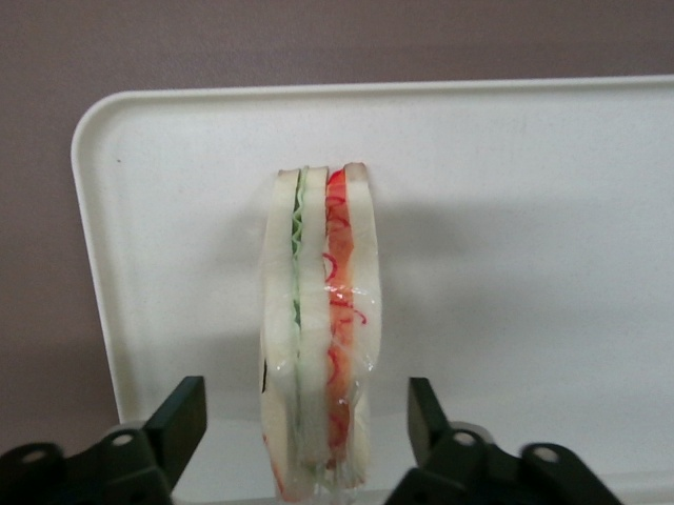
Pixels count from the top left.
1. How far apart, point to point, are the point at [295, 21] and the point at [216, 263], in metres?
0.132
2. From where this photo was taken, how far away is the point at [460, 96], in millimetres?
213
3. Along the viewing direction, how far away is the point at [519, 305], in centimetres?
24.3
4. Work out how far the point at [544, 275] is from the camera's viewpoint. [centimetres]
23.9
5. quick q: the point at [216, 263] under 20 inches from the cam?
Yes.
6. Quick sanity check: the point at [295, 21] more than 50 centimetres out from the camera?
No.
